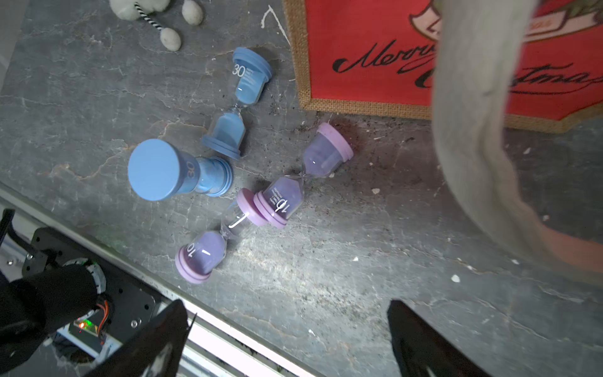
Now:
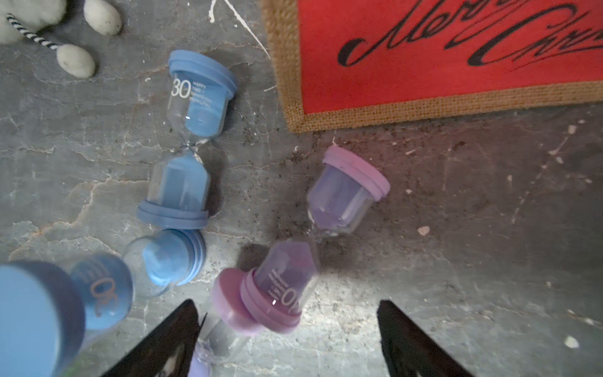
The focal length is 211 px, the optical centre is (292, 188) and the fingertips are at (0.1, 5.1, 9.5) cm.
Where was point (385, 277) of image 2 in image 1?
[345, 216]
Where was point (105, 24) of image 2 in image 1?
[194, 18]
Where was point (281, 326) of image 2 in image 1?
[275, 220]
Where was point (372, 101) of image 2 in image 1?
[354, 98]
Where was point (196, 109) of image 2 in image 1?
[244, 84]
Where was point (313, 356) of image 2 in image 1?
[290, 258]
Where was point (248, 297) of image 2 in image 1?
[258, 202]
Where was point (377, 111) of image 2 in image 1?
[358, 105]
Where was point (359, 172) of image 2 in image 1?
[335, 140]
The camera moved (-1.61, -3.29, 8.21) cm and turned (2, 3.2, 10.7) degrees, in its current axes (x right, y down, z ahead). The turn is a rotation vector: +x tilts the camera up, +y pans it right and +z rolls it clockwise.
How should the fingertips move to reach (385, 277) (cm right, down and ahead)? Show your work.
Same point in image 1: (345, 216)
Lens distortion: small
Without the rotation = (345, 216) rotated by (-2, -3.2, -10.7) degrees = (338, 214)
Shift in y = 214 - 277 = -63 px
Pixels from centre = 214 - 188 = 26 px
Depth = (focal length · move down - pixels from centre · move ahead) / shift = (211 · (-3.29) - 26 · 8.21) / (-63) = (-694.19 - 213.46) / (-63) = -907.65 / (-63) = 14.4 cm
Right of the camera ≈ 6.4 cm
Down from the camera ≈ 5.7 cm
Offset = (right, down, depth) - fingertips = (6.4, 5.7, 14.4) - (0.1, 5.1, 9.5) = (6.3, 0.6, 4.9) cm
Between the fingers? no
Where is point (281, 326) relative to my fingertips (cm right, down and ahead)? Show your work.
Same point in image 1: (275, 220)
Lens distortion: small
Without the rotation = (275, 220) rotated by (-2, -3.2, -10.7) degrees = (270, 231)
Shift in y = 231 - 326 = -95 px
Pixels from centre = 231 - 188 = 43 px
Depth = (focal length · move down - pixels from centre · move ahead) / shift = (211 · (-3.29) - 43 · 8.21) / (-95) = (-694.19 - 353.03) / (-95) = -1047.22 / (-95) = 11.0 cm
Right of the camera ≈ -0.5 cm
Down from the camera ≈ 6.6 cm
Offset = (right, down, depth) - fingertips = (-0.5, 6.6, 11.0) - (0.1, 5.1, 9.5) = (-0.6, 1.5, 1.5) cm
Between the fingers? no
